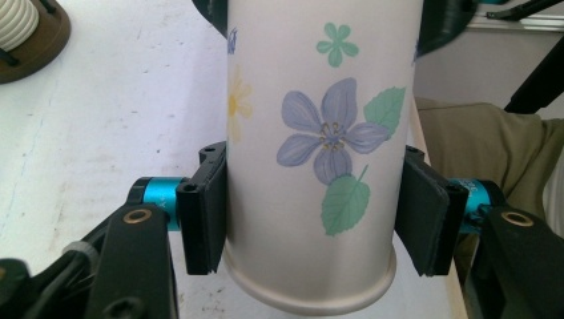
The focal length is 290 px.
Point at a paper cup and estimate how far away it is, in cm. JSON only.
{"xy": [322, 52], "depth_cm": 6.7}
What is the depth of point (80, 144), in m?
0.228
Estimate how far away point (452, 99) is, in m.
0.947
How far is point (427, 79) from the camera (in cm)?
98.2
